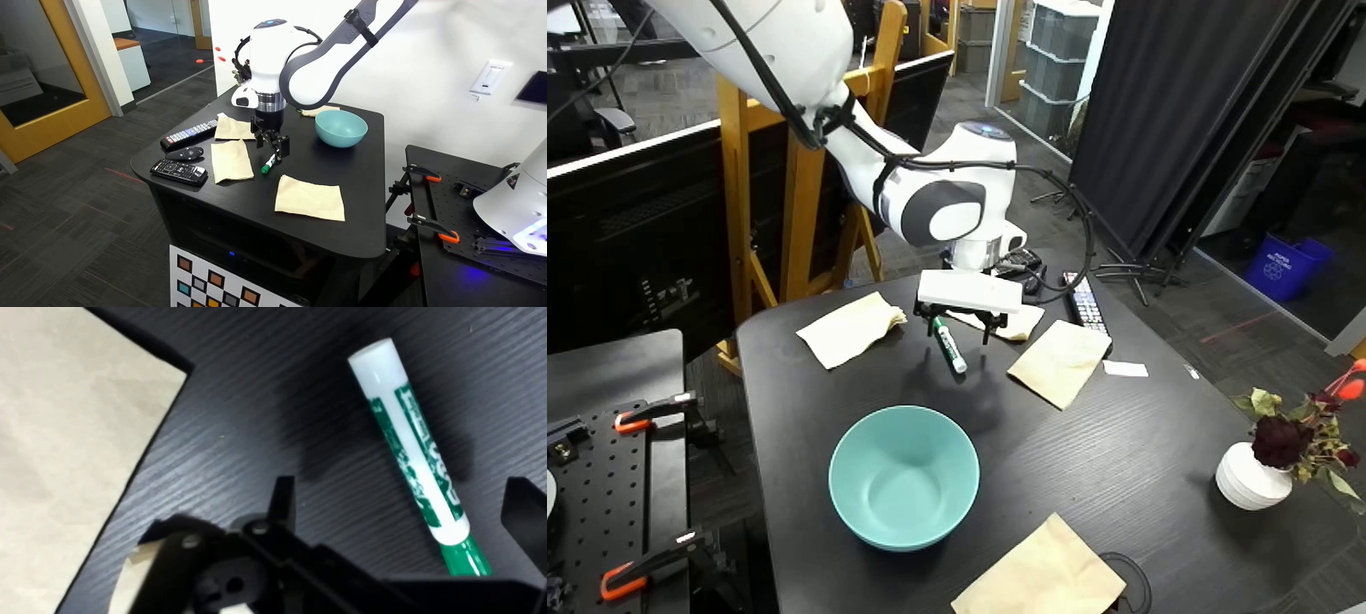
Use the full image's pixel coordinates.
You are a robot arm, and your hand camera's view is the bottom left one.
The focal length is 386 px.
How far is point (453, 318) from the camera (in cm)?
15.6
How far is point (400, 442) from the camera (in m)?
0.154
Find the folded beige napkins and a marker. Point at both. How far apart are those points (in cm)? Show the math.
Folded beige napkins: at (65, 441), depth ≈ 16.6 cm
Marker: at (417, 454), depth ≈ 15.4 cm
Offset in the image plane ≈ 14.8 cm
Depth offset = 16.6 − 15.4 = 1.2 cm
Total distance = √(offset in the image plane² + depth offset²) = √(14.8² + 1.2²) = 14.8 cm
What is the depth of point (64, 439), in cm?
16.6
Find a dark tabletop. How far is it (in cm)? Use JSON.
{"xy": [238, 456], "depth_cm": 17.2}
